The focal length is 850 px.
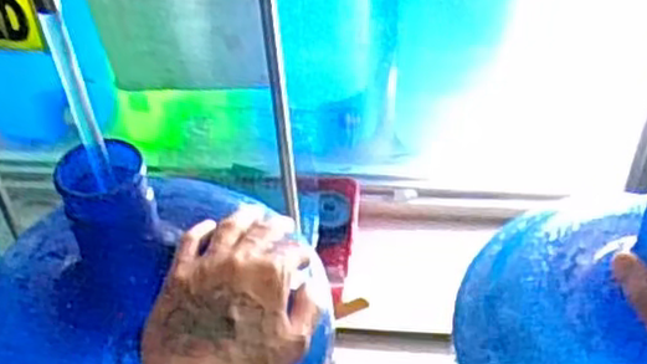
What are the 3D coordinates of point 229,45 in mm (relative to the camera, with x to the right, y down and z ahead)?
(-111, -161, 1018)

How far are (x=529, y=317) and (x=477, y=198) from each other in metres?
0.57

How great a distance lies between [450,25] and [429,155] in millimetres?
187

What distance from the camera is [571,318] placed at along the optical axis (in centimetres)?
53.2

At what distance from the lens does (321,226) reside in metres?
1.06

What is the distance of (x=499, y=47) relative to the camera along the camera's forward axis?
1015 mm

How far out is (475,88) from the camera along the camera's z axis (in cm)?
105.2

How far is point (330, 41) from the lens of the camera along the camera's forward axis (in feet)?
3.49

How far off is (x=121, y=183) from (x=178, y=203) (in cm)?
11.7

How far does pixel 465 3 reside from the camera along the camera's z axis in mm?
961

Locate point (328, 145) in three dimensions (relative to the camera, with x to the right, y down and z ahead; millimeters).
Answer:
(7, -47, 1141)

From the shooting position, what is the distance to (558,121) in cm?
103.2

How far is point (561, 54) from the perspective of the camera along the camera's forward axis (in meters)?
1.00

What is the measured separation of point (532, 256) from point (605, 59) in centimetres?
48.4

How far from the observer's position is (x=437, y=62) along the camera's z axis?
104.7 centimetres

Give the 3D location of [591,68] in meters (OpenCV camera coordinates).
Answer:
(0.310, -0.130, 0.987)
